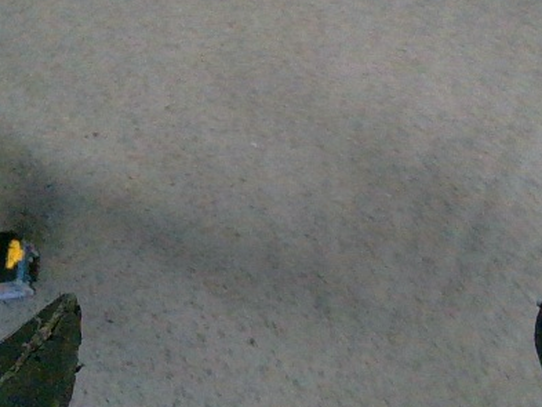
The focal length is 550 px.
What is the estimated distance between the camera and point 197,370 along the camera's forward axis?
0.30 metres

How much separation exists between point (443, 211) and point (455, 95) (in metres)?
0.10

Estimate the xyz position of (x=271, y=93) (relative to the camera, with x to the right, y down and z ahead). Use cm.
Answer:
(0.0, -8.2, 40.7)

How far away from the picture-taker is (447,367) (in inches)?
11.49

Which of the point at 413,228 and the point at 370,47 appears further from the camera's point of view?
the point at 370,47

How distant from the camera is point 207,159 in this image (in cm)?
38.1

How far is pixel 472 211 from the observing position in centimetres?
33.9

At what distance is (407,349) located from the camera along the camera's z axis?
0.30 metres

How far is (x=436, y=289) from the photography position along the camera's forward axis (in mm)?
315

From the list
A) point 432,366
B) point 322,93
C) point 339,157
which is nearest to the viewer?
point 432,366

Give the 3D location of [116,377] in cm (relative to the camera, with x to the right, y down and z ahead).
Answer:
(-8.6, 9.7, 30.6)

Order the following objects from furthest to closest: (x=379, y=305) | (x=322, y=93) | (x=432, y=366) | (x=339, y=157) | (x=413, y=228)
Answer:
1. (x=322, y=93)
2. (x=339, y=157)
3. (x=413, y=228)
4. (x=379, y=305)
5. (x=432, y=366)

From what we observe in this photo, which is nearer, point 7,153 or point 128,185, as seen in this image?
point 128,185

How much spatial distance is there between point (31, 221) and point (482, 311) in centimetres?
29.0

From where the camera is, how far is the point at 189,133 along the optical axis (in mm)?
394

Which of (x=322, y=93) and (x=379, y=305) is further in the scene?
(x=322, y=93)

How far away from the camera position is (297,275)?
328 millimetres

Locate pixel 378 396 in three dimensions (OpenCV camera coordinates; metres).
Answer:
(0.056, 0.100, 0.288)

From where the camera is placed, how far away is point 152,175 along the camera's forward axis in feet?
1.24

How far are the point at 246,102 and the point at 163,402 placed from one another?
21.4 centimetres

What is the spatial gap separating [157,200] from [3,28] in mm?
249

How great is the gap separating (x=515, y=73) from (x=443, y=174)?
10.6cm

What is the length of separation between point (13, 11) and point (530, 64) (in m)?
0.44
